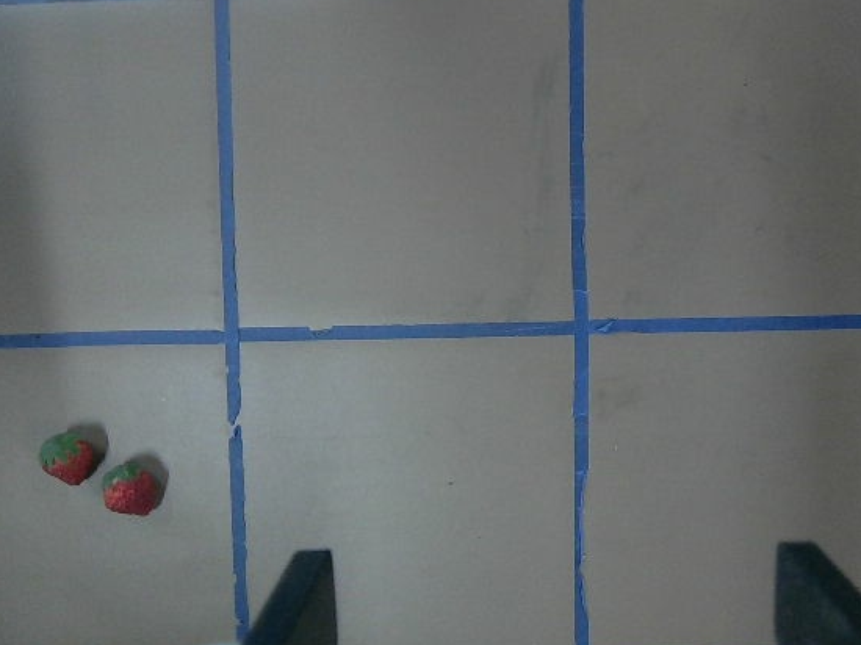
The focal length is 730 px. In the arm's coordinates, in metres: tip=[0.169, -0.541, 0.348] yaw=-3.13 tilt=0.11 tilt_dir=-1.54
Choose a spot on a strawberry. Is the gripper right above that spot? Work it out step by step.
Strawberry: pixel (71, 457)
Spot straight below the gripper: (520, 389)
Error right in the picture ≈ -0.301 m
Error up in the picture ≈ -0.037 m
Picture right, in the arm's axes = (cos(yaw), sin(yaw)) = (cos(-3.13), sin(-3.13)) = (-1.000, -0.012)
Picture up, in the arm's axes = (-sin(yaw), cos(yaw)) = (0.012, -1.000)
Move = error right × picture right + error up × picture up = -0.301 × (-1.000, -0.012) + (-0.037) × (0.012, -1.000) = (0.301, 0.041) m
New position = tip + move = (0.169, -0.541) + (0.301, 0.041) = (0.470, -0.500) m
Distance to move = √(0.301² + 0.041²) = 0.304 m
Lined up (within 0.02 m)? 0.304 ≥ 0.02, so no
